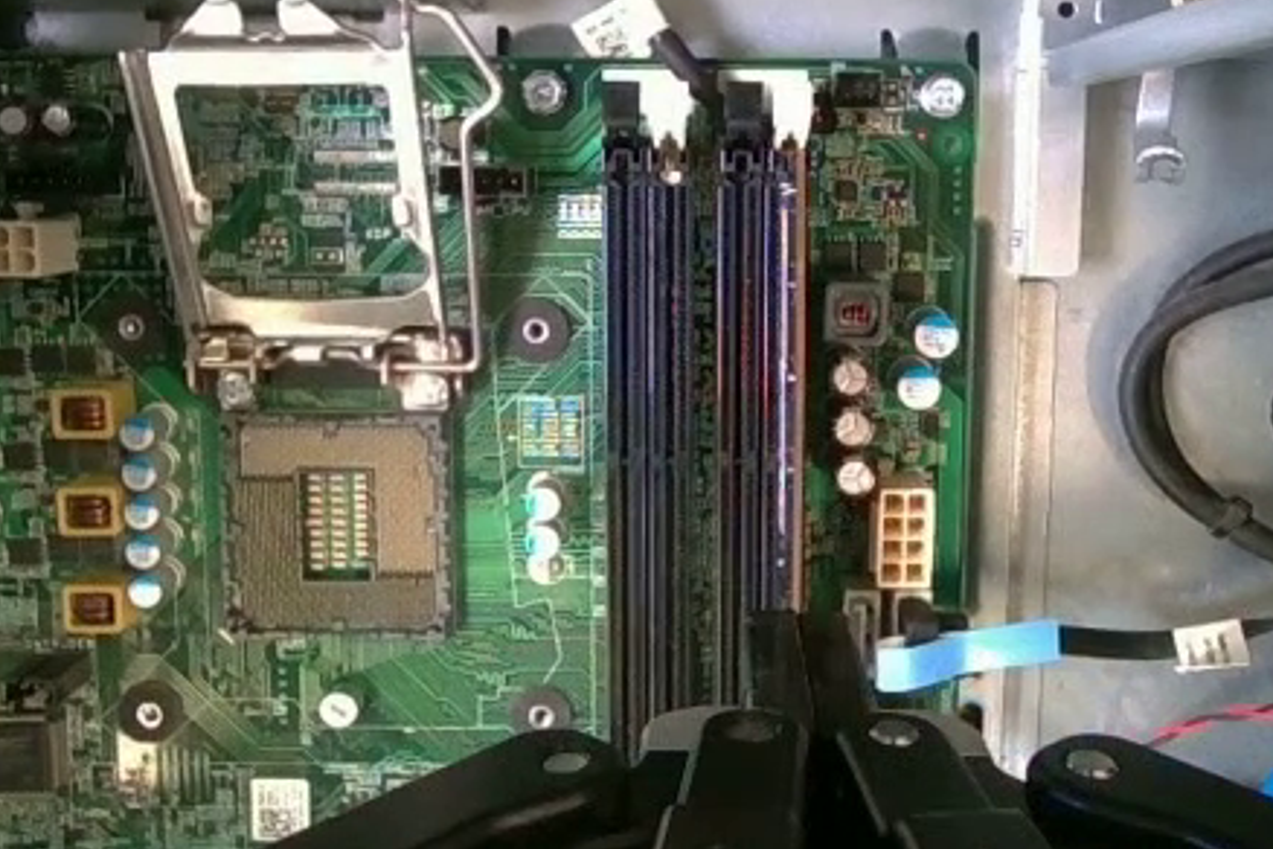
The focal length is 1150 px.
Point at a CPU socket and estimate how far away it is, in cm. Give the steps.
Location: (332, 527)
Opposite edges: (231, 524), (449, 524)
Size in pixels = 449 - 231 = 218 px
Actual size ≈ 4.1 cm
Distance from the camera = focal length * actual size / size in pixels = 1150 * 4.1 / 218 = 21.6 cm
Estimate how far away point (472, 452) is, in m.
0.214
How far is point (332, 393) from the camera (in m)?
0.211
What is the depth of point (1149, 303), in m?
0.228
